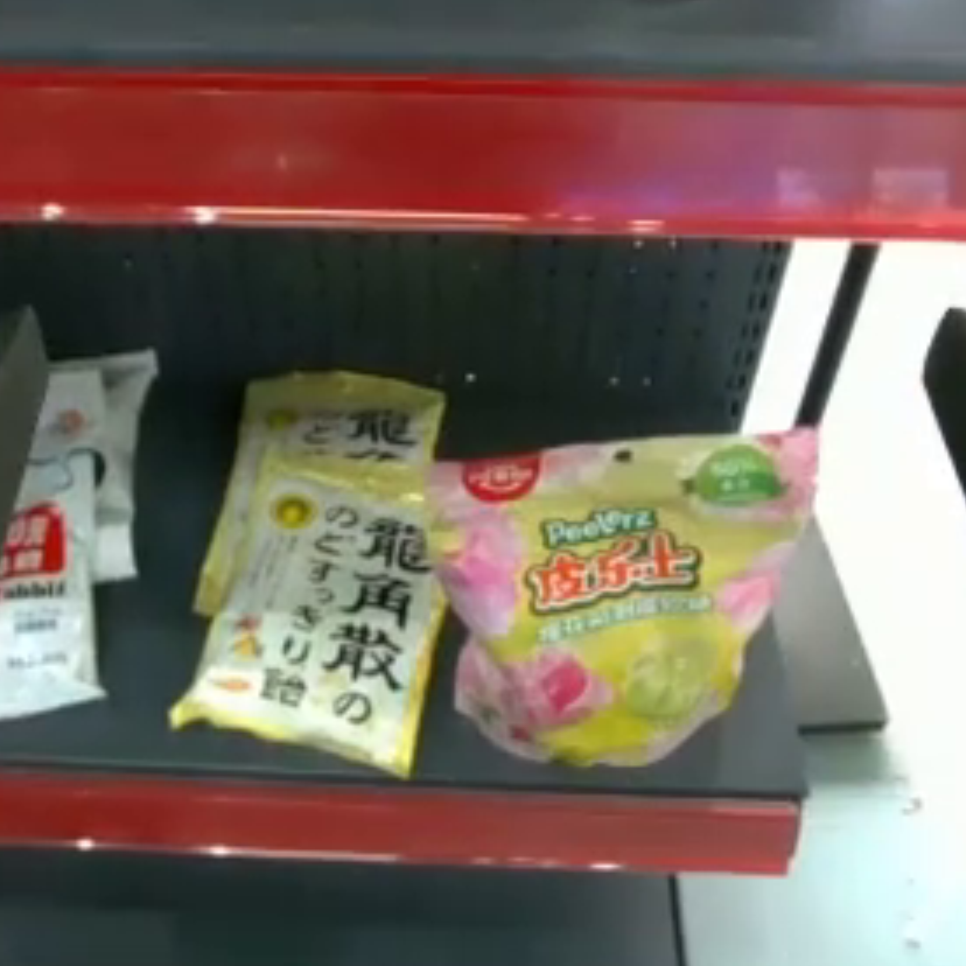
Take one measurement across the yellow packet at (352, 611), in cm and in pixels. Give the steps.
Real size ~ 11.6 cm
Edge pixels: (232, 585), (434, 629)
Size in the image = sqrt((434 - 232)**2 + (629 - 585)**2) = 207 px
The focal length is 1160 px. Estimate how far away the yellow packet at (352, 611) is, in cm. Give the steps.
Depth = focal length * real size / size in the image = 1160 * 11.6 / 207 = 65.0 cm
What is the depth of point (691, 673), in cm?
56.6
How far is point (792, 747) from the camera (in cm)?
61.5
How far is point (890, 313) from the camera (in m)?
1.506
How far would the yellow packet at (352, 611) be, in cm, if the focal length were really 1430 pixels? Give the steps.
Depth = focal length * real size / size in the image = 1430 * 11.6 / 207 = 80.1 cm
